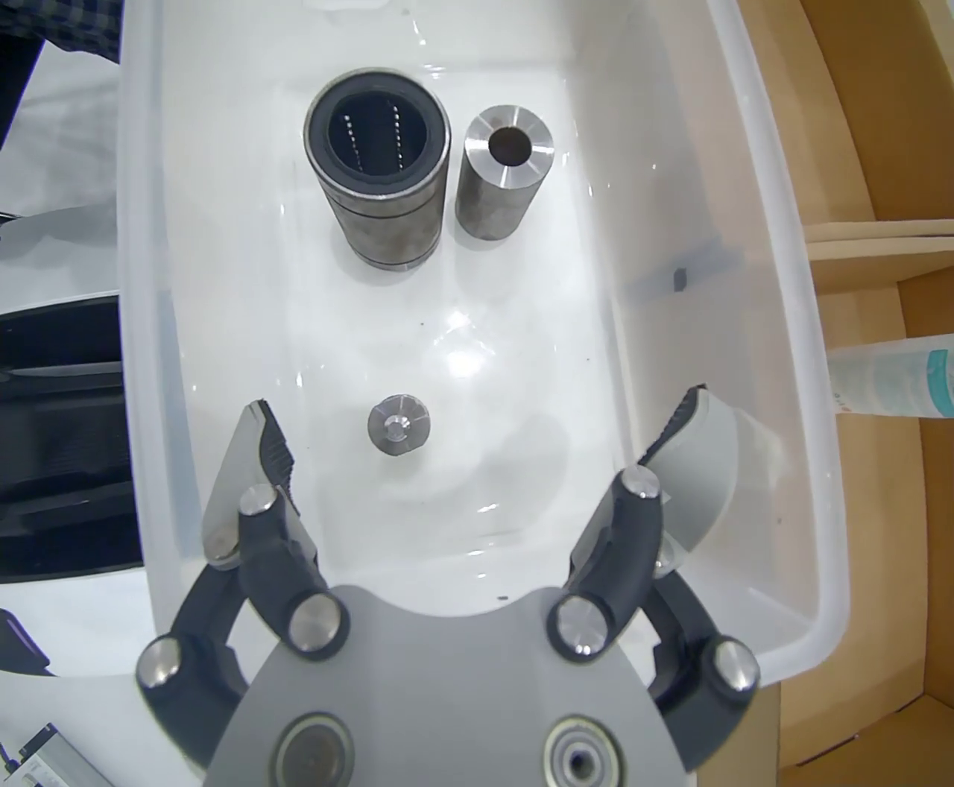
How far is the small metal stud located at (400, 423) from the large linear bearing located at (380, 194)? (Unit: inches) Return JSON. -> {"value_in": 3}
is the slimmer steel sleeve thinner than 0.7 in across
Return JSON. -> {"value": false}
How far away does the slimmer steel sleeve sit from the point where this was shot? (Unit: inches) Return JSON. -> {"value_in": 6}
